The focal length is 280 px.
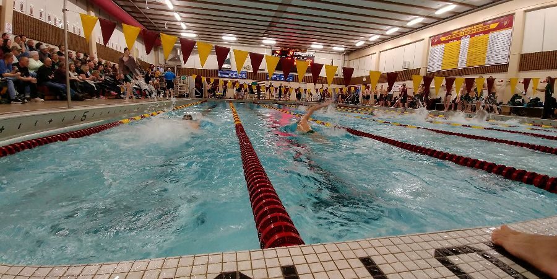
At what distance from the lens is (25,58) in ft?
18.5

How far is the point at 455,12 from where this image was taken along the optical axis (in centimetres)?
1305

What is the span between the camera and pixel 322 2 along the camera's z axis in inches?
472

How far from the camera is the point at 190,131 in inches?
209

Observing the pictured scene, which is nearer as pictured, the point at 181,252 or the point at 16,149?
the point at 181,252

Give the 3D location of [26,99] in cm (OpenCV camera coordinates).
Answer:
(-544, -86, 596)

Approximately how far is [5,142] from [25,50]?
14.6 ft

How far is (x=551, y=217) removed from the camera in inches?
54.1

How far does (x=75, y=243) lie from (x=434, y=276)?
177cm

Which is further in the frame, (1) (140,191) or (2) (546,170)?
(2) (546,170)

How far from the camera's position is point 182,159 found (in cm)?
354

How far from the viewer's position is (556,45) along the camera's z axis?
33.7ft

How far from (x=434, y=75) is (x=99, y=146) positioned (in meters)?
16.7

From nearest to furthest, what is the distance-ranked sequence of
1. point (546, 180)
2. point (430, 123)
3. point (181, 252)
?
point (181, 252) → point (546, 180) → point (430, 123)

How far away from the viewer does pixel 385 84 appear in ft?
64.7

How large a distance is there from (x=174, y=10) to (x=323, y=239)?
48.5ft

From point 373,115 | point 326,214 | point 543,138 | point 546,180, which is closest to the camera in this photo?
point 326,214

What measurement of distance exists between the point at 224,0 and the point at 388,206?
12479mm

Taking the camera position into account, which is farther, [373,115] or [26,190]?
[373,115]

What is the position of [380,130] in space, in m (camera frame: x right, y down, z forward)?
(2.56, -0.23, 6.95)

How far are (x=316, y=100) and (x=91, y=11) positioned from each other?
1686cm

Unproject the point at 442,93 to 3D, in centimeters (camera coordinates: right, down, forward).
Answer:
(878, -247, 1480)

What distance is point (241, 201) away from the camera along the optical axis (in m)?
2.27
